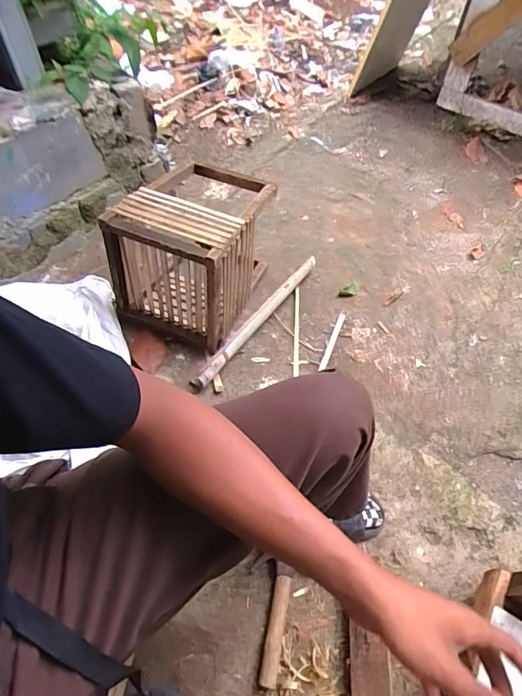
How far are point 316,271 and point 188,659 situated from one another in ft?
3.253

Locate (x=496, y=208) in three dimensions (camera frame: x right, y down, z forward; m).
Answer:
(0.849, -0.504, 1.542)

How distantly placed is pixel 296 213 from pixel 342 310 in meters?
0.427

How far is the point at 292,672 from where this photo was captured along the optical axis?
738 millimetres

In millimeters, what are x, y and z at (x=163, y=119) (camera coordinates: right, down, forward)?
(-355, -837, 1566)

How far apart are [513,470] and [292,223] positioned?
37.62 inches

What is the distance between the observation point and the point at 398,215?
57.96 inches

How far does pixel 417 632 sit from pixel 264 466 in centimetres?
16.9

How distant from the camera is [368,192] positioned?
155.3 cm

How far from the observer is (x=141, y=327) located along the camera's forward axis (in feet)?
3.656

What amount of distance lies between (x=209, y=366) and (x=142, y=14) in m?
1.671

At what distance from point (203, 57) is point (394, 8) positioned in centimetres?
86.4

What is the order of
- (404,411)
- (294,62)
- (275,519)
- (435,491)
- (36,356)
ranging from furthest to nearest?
(294,62)
(404,411)
(435,491)
(275,519)
(36,356)

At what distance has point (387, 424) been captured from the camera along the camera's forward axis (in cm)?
101.4

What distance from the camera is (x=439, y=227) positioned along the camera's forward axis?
58.07 inches

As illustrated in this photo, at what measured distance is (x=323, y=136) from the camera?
173.3 cm

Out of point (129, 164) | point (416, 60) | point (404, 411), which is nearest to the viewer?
point (404, 411)

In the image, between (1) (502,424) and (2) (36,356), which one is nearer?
(2) (36,356)

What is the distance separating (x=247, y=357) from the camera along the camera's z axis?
110.5cm

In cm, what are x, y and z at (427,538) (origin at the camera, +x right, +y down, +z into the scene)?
(34.2, 39.2, 87.9)

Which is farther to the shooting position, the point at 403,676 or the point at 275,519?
the point at 403,676

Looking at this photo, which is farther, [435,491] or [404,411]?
[404,411]

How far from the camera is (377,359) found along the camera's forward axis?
112.6cm
